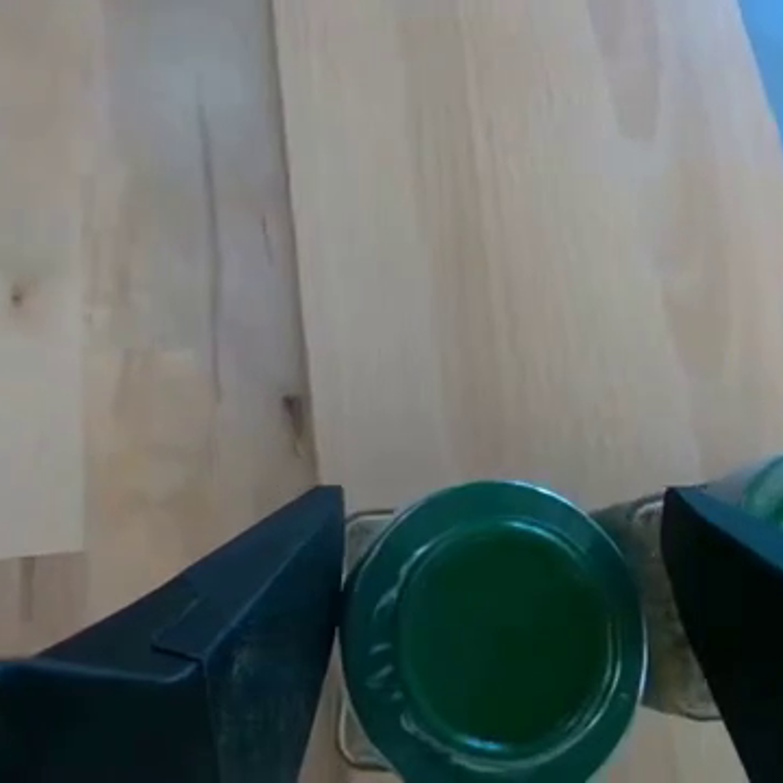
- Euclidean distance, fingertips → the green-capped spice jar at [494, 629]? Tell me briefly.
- About 22 millimetres.
